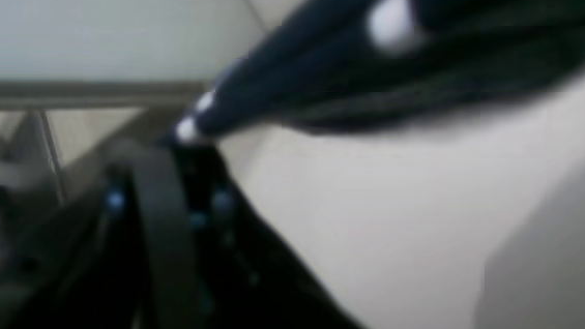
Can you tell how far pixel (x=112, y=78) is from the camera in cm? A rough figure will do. About 32 cm.
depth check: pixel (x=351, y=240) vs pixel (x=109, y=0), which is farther Pixel (x=351, y=240).
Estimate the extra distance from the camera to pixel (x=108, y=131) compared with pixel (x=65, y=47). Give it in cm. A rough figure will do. About 32 cm.
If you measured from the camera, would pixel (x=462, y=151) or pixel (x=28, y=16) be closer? Pixel (x=28, y=16).
